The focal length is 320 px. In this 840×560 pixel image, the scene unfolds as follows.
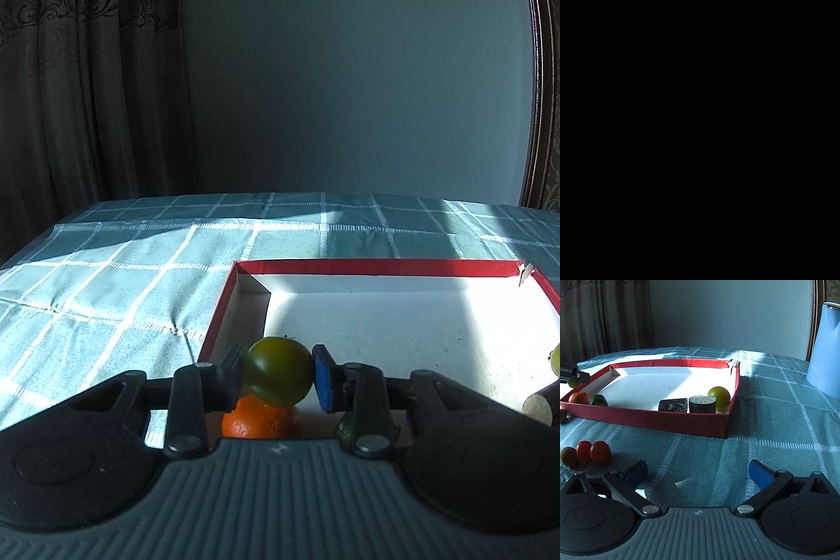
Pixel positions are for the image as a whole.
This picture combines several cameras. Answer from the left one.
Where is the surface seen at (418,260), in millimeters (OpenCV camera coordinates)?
(133, -18, 289)

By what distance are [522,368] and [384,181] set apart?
0.94 m

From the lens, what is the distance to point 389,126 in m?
0.93

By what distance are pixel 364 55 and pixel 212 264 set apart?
919 millimetres

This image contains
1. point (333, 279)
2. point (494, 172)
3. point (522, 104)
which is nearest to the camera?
point (333, 279)

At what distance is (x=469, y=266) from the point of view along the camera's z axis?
285 millimetres

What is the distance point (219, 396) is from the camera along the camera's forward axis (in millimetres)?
98

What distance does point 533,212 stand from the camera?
50.9 cm

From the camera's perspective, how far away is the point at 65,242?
0.43 meters

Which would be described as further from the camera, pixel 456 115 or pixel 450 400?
pixel 456 115

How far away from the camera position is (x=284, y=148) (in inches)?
43.02

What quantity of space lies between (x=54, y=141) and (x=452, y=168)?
119.3 centimetres

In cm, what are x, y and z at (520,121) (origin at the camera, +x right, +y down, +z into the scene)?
(76.6, -50.0, 71.1)

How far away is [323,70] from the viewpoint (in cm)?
90.0

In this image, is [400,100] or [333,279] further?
[400,100]

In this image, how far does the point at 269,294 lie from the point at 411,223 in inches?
10.57

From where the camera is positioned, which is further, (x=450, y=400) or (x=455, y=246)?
(x=455, y=246)

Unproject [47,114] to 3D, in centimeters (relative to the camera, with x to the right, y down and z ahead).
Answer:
(-59.4, -41.9, 57.7)

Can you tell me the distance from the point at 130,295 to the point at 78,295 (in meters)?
0.07

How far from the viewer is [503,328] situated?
243mm

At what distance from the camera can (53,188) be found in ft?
2.25

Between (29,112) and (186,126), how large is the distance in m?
0.67

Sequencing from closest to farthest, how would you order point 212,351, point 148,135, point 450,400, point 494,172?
point 450,400
point 212,351
point 494,172
point 148,135
